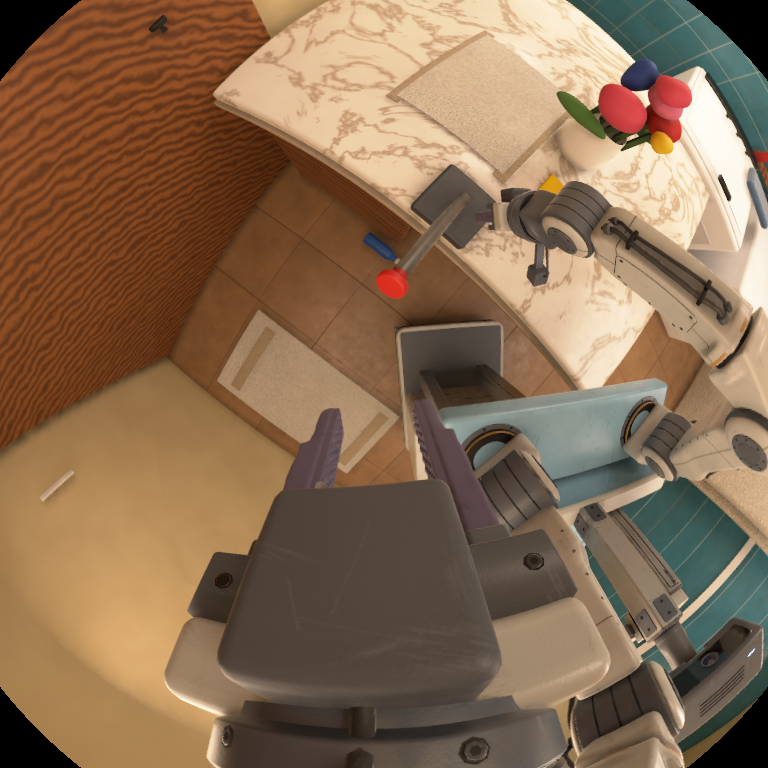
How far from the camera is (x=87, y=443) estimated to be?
78.8 centimetres

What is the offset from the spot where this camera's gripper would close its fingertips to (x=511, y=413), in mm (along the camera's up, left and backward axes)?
(-28, -205, -268)

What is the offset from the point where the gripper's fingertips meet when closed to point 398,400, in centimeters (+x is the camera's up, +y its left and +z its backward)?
(-7.9, -9.0, -158.5)

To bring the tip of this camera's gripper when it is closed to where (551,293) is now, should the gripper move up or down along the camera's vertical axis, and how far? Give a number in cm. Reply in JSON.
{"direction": "up", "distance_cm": 26.6}

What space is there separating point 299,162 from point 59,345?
1246mm

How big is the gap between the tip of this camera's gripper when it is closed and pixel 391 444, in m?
1.724

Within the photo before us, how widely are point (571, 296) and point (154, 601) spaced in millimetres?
1648

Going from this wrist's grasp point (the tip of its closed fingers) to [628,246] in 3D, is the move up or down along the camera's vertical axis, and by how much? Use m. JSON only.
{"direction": "up", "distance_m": 0.134}

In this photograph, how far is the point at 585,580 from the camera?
0.191 metres

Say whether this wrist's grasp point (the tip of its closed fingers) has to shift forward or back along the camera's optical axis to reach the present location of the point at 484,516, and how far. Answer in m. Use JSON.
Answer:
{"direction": "back", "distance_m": 0.092}

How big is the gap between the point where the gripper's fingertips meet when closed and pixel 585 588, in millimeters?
261

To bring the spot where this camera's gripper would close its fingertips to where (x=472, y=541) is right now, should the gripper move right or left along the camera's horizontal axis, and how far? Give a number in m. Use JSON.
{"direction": "right", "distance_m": 0.027}

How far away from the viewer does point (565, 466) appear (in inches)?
18.81

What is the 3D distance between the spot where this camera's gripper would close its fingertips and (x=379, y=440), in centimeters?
170.6

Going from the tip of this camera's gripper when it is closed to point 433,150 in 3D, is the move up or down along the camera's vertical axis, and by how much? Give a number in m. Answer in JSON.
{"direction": "up", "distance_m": 0.598}

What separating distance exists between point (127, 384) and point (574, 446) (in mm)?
1918

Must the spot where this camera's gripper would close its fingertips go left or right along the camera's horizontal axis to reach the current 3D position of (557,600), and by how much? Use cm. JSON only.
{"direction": "right", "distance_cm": 3.7}

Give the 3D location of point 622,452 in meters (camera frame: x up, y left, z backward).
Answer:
(-0.148, -0.515, -0.479)

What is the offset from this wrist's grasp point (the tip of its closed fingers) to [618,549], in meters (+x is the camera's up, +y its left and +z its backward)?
(-0.242, -0.374, -0.141)

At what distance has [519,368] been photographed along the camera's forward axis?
1.706m
